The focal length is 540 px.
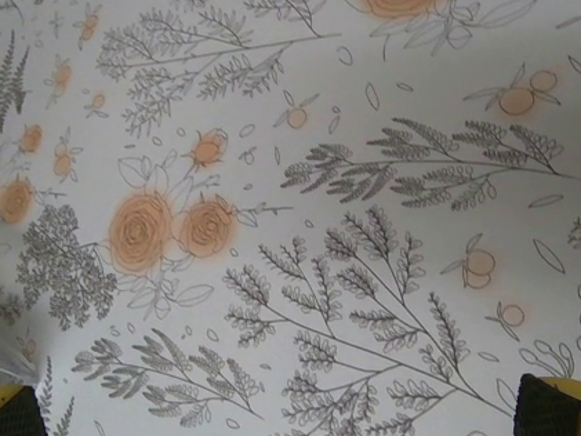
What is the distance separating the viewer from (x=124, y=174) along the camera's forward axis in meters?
0.280

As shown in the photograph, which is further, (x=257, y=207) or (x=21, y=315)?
(x=21, y=315)

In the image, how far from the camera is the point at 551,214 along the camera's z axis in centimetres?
18.3

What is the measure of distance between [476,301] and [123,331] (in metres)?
0.163

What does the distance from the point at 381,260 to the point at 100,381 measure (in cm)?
15.0

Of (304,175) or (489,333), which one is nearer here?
(489,333)

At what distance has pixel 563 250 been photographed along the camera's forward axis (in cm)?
17.9

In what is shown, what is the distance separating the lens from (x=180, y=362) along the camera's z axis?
0.239 metres

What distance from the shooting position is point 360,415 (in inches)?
7.78

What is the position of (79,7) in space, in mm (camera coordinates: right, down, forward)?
(-134, -133, 332)

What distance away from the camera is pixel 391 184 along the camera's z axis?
0.692 feet

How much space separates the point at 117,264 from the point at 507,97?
19.3cm

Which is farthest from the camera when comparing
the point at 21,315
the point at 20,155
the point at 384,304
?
the point at 20,155

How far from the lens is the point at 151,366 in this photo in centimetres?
24.6

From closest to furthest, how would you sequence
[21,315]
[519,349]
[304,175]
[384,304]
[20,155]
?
[519,349] < [384,304] < [304,175] < [21,315] < [20,155]

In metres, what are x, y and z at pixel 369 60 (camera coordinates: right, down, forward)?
(0.033, -0.067, 0.227)

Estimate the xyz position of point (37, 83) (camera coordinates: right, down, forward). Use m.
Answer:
(-0.161, -0.086, 0.334)

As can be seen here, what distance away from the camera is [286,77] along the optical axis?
245mm

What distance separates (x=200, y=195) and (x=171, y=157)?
29 millimetres

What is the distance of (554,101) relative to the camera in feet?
0.622

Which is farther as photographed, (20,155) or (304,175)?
(20,155)

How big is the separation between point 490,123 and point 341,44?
0.075m

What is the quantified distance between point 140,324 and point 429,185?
0.147m
